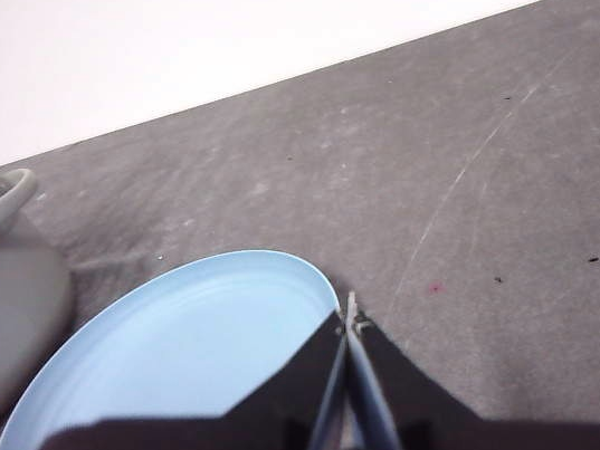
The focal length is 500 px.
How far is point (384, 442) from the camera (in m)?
0.08
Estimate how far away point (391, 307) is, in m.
0.30
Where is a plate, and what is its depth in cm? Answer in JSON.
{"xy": [179, 348], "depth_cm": 32.0}
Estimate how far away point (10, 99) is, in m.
0.82
